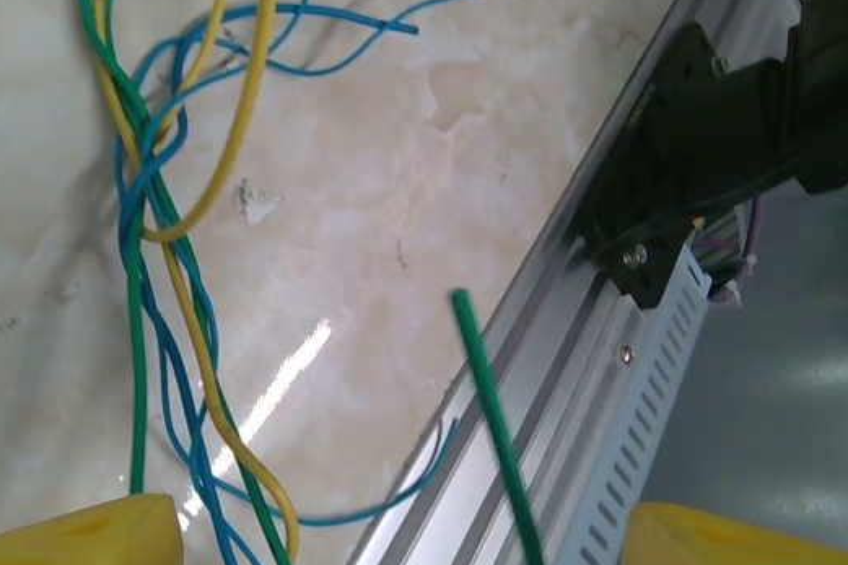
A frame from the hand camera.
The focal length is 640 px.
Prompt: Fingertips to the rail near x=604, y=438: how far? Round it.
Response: Roughly 9 in.

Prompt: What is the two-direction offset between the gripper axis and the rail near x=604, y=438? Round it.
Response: Right: 4 in, then down: 5 in.

